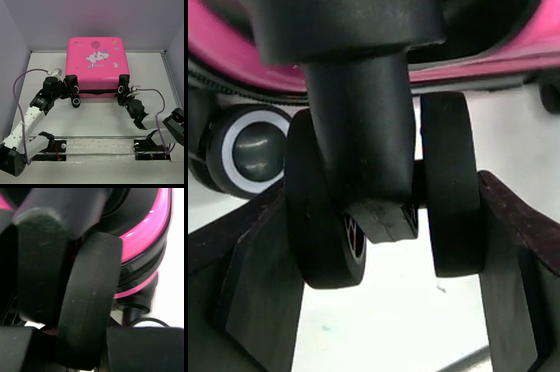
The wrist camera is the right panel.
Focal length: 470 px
| the black double caster wheel seen at (448, 189) estimated length | 5 cm |
| sensor-to-black double caster wheel seen at (448, 189) distance | 12 cm |
